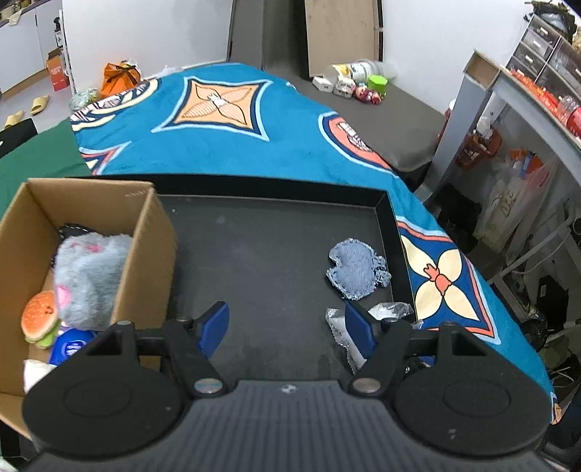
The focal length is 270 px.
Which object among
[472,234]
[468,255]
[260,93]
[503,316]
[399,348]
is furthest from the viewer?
[468,255]

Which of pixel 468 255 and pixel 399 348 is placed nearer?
pixel 399 348

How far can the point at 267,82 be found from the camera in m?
0.46

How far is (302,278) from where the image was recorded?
26.6cm

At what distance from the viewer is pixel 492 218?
20.59 inches

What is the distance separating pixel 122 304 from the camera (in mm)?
134

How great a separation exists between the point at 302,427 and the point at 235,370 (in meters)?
0.19

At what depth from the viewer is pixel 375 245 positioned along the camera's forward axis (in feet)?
0.99

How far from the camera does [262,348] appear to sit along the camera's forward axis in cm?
22.5

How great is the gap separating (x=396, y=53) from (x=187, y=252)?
865mm

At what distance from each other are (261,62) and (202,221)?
505 mm

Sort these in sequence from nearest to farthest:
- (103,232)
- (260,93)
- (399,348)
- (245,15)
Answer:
(399,348) < (103,232) < (260,93) < (245,15)

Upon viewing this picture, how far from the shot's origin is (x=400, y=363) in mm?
69

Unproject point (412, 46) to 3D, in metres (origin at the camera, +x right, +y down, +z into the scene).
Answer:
(0.386, -0.602, 0.607)

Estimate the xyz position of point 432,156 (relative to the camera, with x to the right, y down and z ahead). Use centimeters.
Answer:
(31.6, -18.6, 50.9)

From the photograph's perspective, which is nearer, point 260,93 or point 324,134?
point 324,134

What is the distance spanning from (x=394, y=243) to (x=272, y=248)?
0.13 meters

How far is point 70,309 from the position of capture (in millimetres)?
132

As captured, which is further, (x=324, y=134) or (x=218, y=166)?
(x=324, y=134)

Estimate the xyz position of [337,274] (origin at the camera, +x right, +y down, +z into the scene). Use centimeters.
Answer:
(5.0, 3.3, 26.5)

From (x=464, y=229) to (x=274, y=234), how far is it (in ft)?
1.91

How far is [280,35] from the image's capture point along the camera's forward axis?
1.717 feet

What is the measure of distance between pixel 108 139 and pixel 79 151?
52mm
